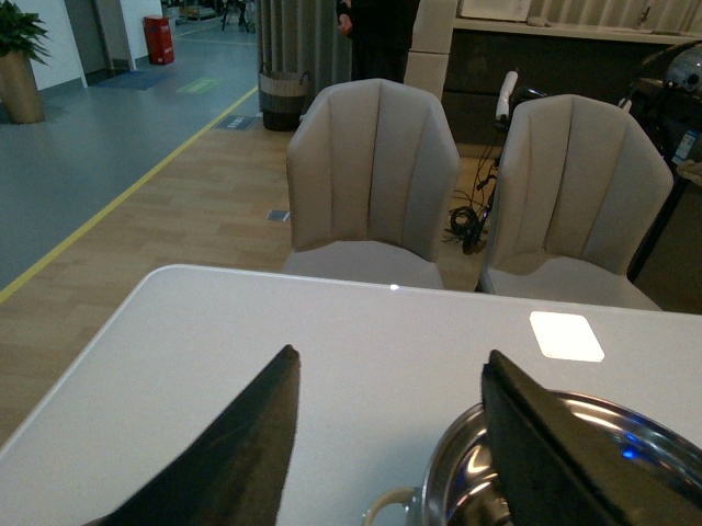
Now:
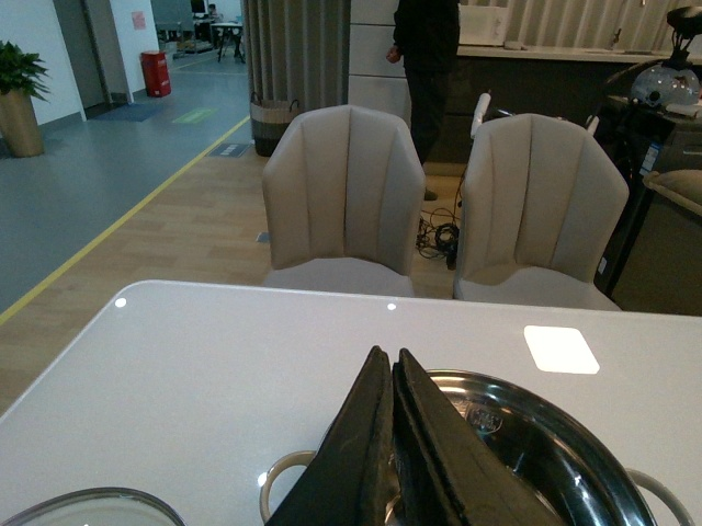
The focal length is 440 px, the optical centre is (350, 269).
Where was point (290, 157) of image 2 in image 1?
[316, 132]
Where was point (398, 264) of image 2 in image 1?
[424, 250]
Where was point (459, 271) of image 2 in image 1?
[488, 258]
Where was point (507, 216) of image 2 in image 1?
[540, 203]
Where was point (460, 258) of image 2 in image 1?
[490, 245]
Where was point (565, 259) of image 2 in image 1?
[598, 249]
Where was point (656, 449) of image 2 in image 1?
out of view
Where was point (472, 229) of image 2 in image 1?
[504, 215]
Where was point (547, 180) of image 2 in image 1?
[586, 166]
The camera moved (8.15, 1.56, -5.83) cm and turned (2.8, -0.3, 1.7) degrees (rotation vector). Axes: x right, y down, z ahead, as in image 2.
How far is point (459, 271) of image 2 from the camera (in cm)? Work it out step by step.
Same point in image 1: (488, 258)
Lens distortion: small
With the camera's turn undone = (488, 258) rotated by (-2.8, 0.3, -1.7) degrees = (490, 275)
Shift in x = 490 - 459 = 31 px
Pixels from centre = 490 - 350 = 140 px
Depth = (focal length * move right - pixels from centre * move ahead) / shift = (440 * 8.15 - 140 * (-5.83)) / 31 = (3586 - (-816.2)) / 31 = 4402.2 / 31 = 142.0 cm
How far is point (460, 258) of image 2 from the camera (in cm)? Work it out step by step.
Same point in image 1: (490, 245)
Lens distortion: small
With the camera's turn undone = (490, 245) rotated by (-2.8, 0.3, -1.7) degrees = (492, 262)
Shift in x = 492 - 460 = 32 px
Pixels from centre = 492 - 350 = 142 px
Depth = (focal length * move right - pixels from centre * move ahead) / shift = (440 * 8.15 - 142 * (-5.83)) / 32 = (3586 - (-827.86)) / 32 = 4413.86 / 32 = 137.9 cm
